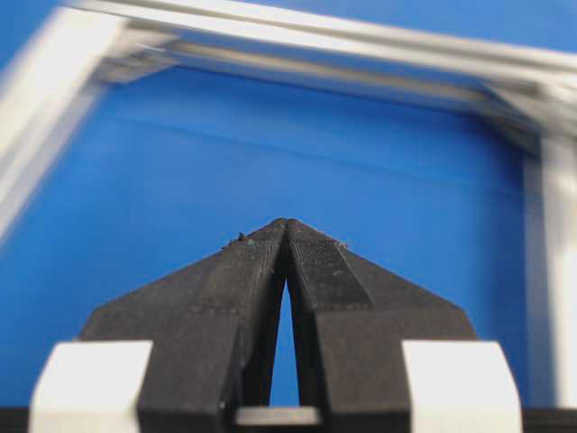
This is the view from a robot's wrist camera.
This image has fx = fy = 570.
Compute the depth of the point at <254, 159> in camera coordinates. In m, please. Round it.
The depth is 0.27 m.
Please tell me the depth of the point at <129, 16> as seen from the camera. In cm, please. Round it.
About 30 cm from the camera.
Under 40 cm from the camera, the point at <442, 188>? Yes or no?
Yes.
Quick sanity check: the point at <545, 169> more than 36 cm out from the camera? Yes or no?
No.
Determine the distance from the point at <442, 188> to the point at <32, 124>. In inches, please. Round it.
About 7 in.
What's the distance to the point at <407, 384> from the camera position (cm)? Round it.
Approximately 6 cm.
